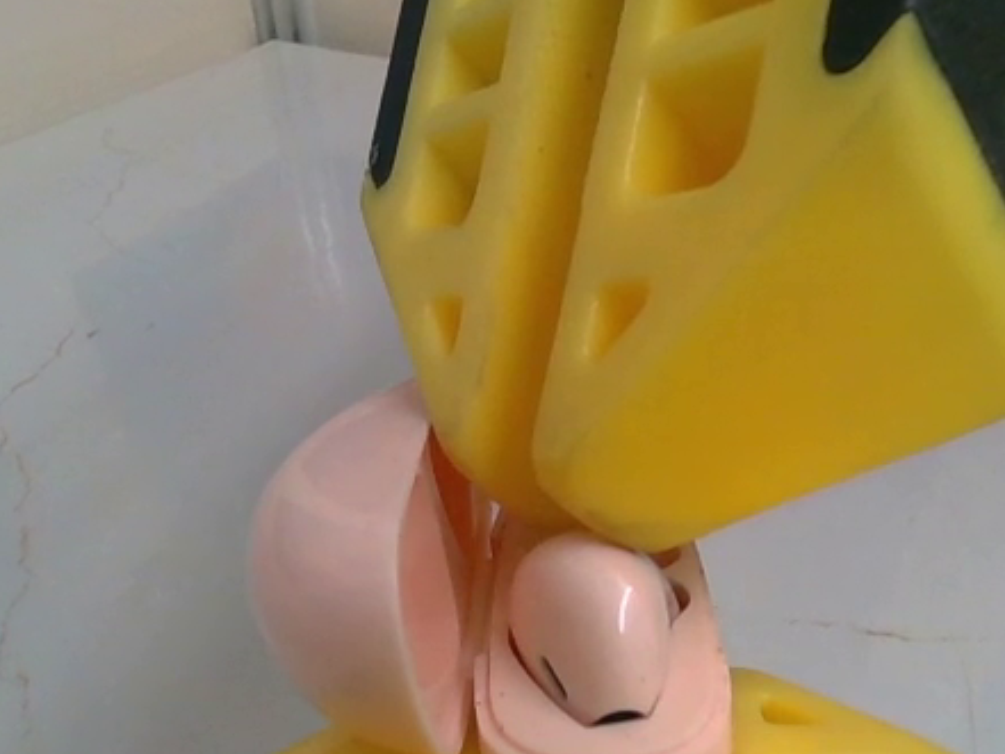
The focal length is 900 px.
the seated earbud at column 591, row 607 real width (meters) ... 0.013
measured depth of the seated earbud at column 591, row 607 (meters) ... 0.065
